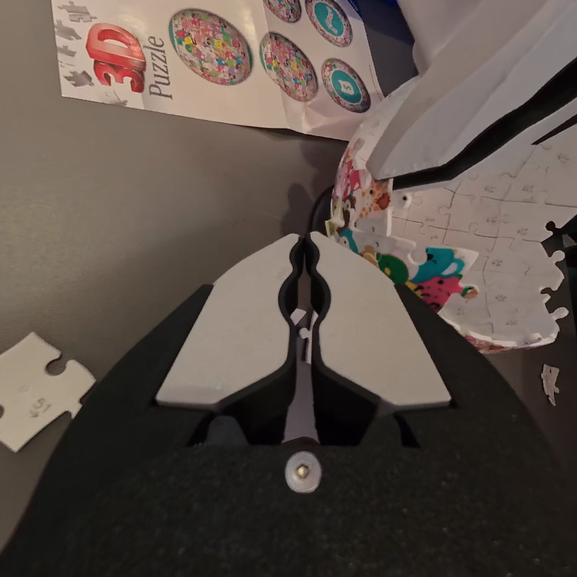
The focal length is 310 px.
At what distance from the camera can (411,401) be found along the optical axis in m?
0.065

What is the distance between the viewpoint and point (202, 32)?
160mm

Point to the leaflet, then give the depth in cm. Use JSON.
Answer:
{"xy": [196, 24], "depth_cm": 15.9}

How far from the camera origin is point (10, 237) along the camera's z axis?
113mm

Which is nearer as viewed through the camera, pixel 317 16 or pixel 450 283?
pixel 450 283

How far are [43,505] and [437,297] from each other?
10.8 centimetres

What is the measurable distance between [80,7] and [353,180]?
0.146 metres

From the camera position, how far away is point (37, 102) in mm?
121

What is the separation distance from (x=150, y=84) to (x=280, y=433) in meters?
0.177

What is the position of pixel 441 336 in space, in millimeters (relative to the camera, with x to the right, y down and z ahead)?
(39, 12, 77)

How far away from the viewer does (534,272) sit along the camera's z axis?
157 millimetres

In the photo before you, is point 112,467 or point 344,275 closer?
point 112,467

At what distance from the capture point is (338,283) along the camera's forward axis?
95mm

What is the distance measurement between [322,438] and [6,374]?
13.0cm

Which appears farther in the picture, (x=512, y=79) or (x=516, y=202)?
(x=516, y=202)

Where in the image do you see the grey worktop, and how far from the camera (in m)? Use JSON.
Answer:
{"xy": [101, 210], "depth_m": 0.128}

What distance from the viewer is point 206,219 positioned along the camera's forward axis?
14.8 centimetres

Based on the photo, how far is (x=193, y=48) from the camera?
0.156 metres

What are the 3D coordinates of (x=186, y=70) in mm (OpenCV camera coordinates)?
(-52, -114, 153)
